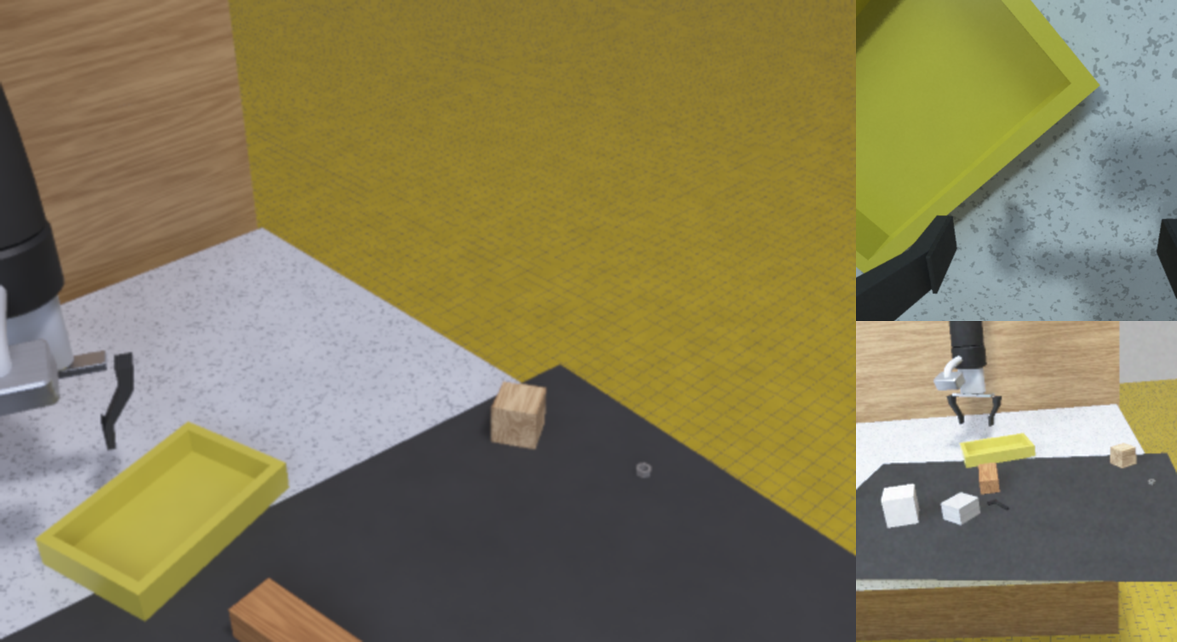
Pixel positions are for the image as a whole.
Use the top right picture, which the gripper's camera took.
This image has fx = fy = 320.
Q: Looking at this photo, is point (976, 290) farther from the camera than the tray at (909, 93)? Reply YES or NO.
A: YES
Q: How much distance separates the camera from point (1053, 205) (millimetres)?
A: I'd say 165 millimetres.
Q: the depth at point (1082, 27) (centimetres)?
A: It's about 13.3 centimetres away.
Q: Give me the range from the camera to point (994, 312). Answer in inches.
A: Depth: 7.7 inches.
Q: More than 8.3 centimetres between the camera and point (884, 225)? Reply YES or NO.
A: YES
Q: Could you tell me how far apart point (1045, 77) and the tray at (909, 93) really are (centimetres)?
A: Roughly 6.2 centimetres in a straight line.
